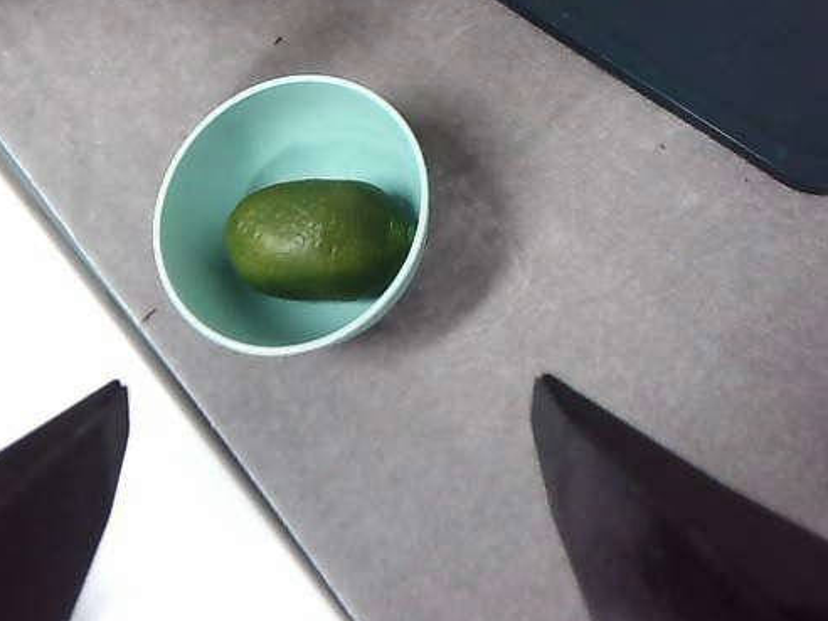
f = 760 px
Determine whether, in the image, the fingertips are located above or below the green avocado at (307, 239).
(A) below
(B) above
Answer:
(A) below
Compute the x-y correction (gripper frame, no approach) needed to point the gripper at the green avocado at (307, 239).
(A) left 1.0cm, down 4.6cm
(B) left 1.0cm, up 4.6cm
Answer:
(A) left 1.0cm, down 4.6cm
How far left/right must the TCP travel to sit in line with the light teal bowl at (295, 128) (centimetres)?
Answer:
left 1.6cm
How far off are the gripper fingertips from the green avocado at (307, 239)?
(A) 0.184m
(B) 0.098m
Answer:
(A) 0.184m
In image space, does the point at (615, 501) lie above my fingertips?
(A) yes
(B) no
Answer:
(B) no
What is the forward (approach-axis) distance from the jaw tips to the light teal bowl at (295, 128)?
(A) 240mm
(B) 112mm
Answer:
(A) 240mm
